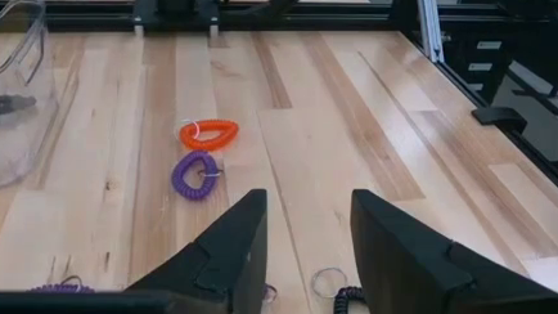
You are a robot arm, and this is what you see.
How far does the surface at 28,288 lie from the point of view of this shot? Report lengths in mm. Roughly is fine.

285 millimetres

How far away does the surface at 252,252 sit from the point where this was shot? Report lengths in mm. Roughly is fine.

76 millimetres

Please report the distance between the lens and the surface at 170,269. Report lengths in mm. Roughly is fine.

65 millimetres

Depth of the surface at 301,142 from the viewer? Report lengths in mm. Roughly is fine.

437 millimetres

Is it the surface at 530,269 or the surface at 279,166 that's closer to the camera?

the surface at 530,269

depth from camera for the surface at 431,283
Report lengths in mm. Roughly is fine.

65 millimetres

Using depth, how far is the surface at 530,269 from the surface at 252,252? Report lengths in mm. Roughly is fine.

338 millimetres

